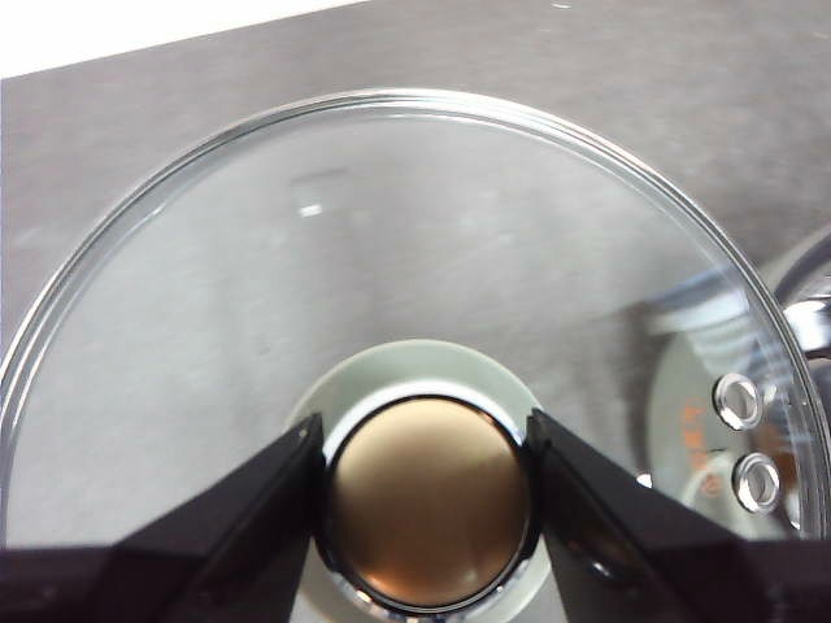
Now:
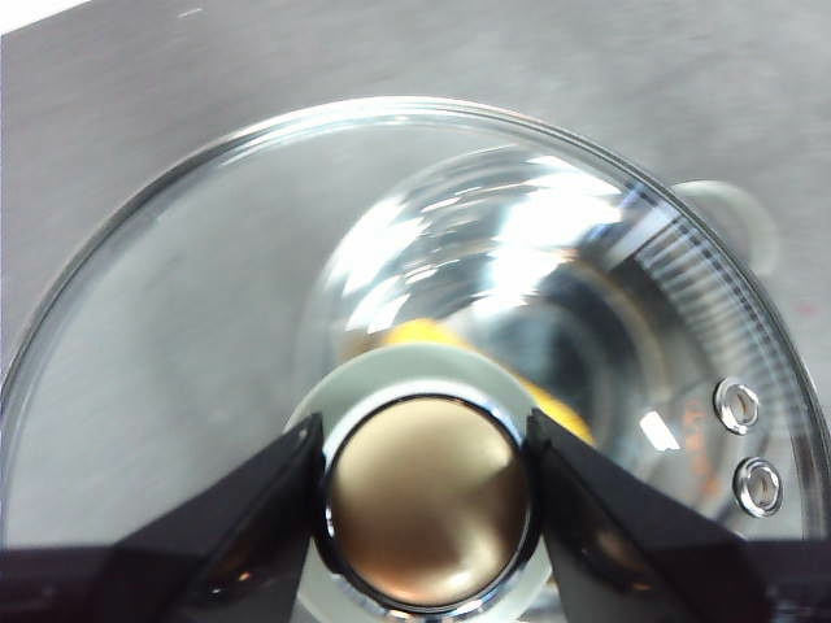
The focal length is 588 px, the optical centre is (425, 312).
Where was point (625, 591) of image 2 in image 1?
on the gripper
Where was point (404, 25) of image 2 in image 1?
[763, 51]
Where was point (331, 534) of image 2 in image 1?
moved
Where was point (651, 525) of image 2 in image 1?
on the gripper
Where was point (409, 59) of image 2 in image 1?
[763, 85]
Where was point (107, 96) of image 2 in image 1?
[470, 64]
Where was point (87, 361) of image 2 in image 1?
[413, 299]
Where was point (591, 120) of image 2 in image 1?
out of view
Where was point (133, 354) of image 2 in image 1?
[453, 304]
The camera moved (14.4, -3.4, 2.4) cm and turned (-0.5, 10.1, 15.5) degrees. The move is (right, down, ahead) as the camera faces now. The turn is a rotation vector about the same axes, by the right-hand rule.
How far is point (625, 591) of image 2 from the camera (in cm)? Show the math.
Same point in image 1: it moves with the camera, so can't triangulate
Depth ≈ 8.2 cm
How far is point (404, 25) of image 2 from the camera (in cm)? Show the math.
Same point in image 1: (763, 51)
Lens distortion: small
With the camera's turn undone = (763, 51) rotated by (0.5, -10.1, -15.5) degrees = (564, 1)
Parallax in x = 564 - 404 = 160 px
Pixels from centre = 564 - 425 = 139 px
Depth = (focal length * move right - pixels from centre * move ahead) / parallax = (588 * 14.4 - 139 * 2.4) / 160 = (8467.2 - 333.6) / 160 = 8133.6 / 160 = 50.8 cm
